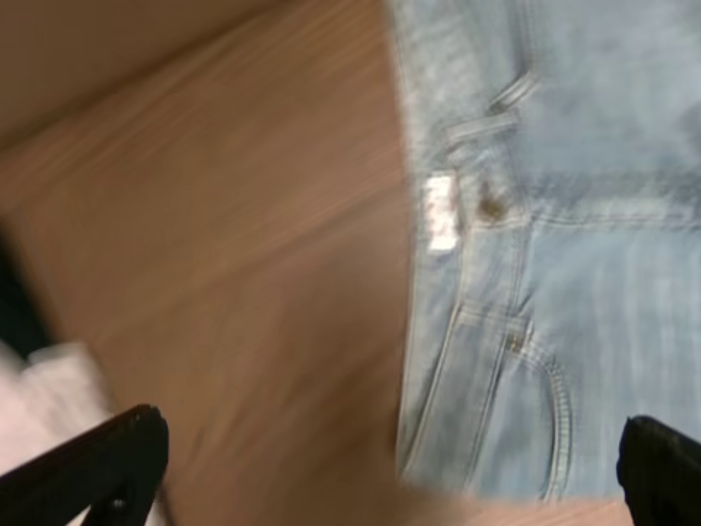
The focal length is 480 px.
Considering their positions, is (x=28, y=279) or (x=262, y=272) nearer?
(x=262, y=272)

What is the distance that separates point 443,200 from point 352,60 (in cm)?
12.3

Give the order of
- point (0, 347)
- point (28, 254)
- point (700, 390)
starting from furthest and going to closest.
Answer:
1. point (28, 254)
2. point (0, 347)
3. point (700, 390)

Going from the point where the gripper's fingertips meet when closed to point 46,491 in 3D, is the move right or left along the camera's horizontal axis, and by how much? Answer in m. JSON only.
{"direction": "left", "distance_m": 0.049}

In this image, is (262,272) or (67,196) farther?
(67,196)

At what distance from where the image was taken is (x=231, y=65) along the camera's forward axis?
1.188 feet

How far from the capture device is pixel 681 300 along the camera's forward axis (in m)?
0.304

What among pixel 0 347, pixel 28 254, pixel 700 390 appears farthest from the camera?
pixel 28 254

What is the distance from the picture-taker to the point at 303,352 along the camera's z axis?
34.1 centimetres

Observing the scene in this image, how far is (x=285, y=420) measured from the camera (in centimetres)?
33.9

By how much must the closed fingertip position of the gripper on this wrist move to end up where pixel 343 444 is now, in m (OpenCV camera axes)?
(-0.012, 0.093, 0.238)

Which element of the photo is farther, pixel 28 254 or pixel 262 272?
pixel 28 254

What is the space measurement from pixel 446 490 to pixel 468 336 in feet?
0.349

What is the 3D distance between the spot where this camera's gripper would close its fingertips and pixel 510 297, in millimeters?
250

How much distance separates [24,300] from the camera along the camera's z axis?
1.184 feet

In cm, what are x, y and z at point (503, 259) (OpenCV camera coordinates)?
(10.7, -0.2, 32.4)

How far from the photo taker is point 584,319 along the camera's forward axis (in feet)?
1.028

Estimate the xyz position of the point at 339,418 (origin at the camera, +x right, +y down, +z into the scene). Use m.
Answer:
(-0.007, 0.109, 0.334)

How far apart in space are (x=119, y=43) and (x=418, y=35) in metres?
0.203

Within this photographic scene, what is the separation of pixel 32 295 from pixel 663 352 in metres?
0.453

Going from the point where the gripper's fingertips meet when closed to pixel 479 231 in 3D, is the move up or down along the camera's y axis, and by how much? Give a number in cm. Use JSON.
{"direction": "up", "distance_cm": 5.6}

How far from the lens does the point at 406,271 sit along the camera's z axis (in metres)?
0.334

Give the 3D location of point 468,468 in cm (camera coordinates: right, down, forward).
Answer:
(8.1, 14.1, 31.9)

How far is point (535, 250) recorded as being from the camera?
32.1 cm

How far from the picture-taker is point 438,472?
0.322m

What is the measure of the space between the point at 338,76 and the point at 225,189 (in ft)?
0.382

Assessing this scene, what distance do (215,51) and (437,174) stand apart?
0.190m
